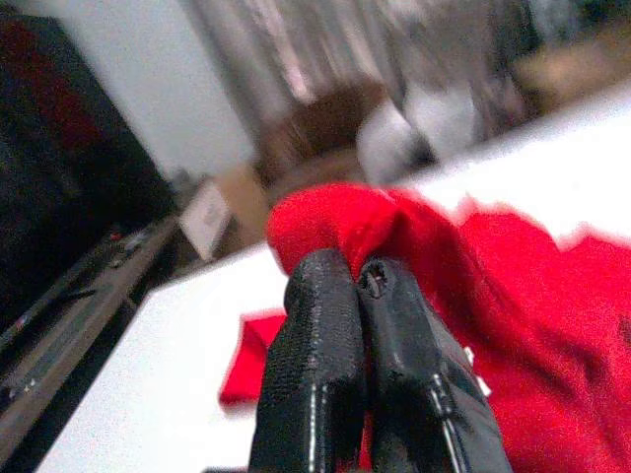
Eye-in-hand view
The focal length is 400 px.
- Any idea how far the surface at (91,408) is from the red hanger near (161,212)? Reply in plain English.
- There isn't a red hanger in this view.
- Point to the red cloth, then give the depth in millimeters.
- (375,221), 90 mm
